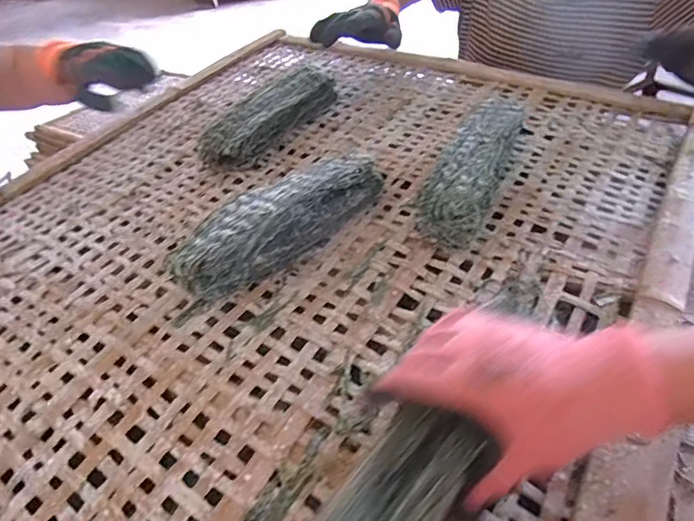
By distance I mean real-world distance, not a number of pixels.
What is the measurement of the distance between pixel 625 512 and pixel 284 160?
1.623 feet

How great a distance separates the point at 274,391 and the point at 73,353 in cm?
18.4

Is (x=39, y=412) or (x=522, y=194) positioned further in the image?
(x=522, y=194)

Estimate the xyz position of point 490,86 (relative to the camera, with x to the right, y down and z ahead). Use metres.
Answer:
(0.220, -0.267, 0.738)

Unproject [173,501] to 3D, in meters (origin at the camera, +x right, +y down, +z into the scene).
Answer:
(-0.115, 0.160, 0.321)

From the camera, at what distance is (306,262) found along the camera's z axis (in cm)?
47.5

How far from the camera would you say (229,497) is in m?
0.32

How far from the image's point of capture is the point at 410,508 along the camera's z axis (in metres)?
0.23

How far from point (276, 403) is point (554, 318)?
244mm

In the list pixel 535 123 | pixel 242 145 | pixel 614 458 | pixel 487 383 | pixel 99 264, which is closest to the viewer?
pixel 487 383

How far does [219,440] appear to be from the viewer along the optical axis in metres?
0.35

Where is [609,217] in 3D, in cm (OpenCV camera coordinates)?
(27.3, -4.5, 50.3)

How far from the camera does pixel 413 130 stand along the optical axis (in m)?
0.65

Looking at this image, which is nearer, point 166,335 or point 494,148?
point 166,335

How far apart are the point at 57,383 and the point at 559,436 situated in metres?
0.37

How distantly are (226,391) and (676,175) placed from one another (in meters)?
0.53

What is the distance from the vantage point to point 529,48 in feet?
2.88

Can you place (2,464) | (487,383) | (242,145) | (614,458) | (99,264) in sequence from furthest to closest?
(242,145) > (99,264) > (2,464) > (614,458) > (487,383)

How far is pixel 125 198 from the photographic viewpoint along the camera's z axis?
58.6cm

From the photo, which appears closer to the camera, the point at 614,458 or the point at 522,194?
the point at 614,458

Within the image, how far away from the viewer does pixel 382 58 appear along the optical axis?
33.22 inches

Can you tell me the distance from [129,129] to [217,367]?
50.0 cm

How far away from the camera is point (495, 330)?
28.1 cm
